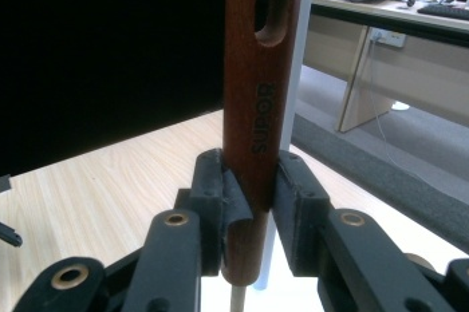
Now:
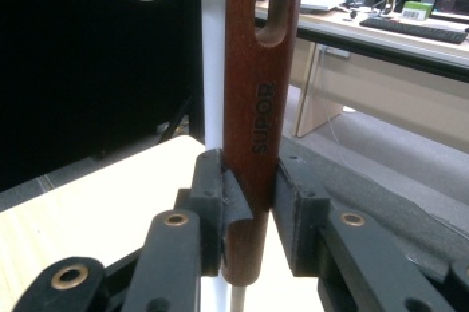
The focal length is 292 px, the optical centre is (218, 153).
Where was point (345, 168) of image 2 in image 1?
[390, 165]
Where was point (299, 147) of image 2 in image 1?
[342, 143]
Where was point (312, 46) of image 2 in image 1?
[363, 36]
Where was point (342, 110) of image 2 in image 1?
[391, 107]
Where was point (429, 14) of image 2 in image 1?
out of view
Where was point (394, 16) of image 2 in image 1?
[458, 5]
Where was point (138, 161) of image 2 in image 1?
[185, 127]
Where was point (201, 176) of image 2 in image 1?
on the gripper
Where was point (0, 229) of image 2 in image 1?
[61, 174]
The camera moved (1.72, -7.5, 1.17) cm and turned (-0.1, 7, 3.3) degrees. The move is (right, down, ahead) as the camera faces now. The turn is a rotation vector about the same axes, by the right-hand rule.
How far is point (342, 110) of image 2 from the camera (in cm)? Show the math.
Same point in image 1: (391, 107)
Lens distortion: small
Without the rotation = (391, 107) rotated by (0.1, -7, -3.3) degrees = (343, 101)
Disparity in y = 101 - 110 = -9 px, too small to triangulate
Depth by eye: about 228.8 cm
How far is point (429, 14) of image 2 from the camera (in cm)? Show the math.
Same point in image 1: out of view, so can't triangulate
Depth by eye: about 171.8 cm
